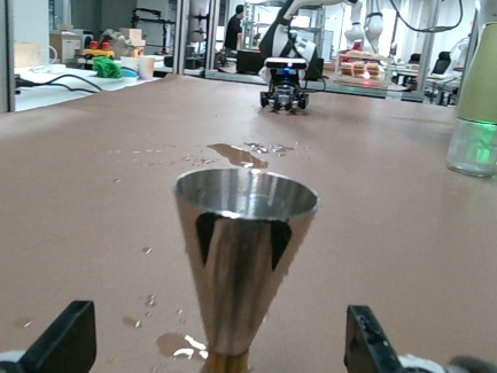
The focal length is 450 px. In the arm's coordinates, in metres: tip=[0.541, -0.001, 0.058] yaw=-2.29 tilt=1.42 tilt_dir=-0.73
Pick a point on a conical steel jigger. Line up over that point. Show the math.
Conical steel jigger: pixel (243, 218)
Where the gripper would land: (220, 339)
Offset right in the picture ≈ 0.005 m
Offset up in the picture ≈ -0.017 m, ignoring height (the point only appears above the landing spot because of the viewpoint)
Picture right, in the arm's axes = (cos(yaw), sin(yaw)) = (cos(-2.29), sin(-2.29)) = (-0.659, -0.752)
Picture up, in the arm's axes = (-sin(yaw), cos(yaw)) = (0.752, -0.659)
Move = offset right × picture right + offset up × picture up = 0.005 × (-0.659, -0.752) + (-0.017) × (0.752, -0.659) = (-0.016, 0.007) m
Goal = tip + move = (0.541, -0.001) + (-0.016, 0.007) = (0.525, 0.006) m
Distance to move = √((-0.016)² + 0.007²) = 0.017 m
Lined up before the move (within 0.02 m)? 0.017 < 0.02, so yes
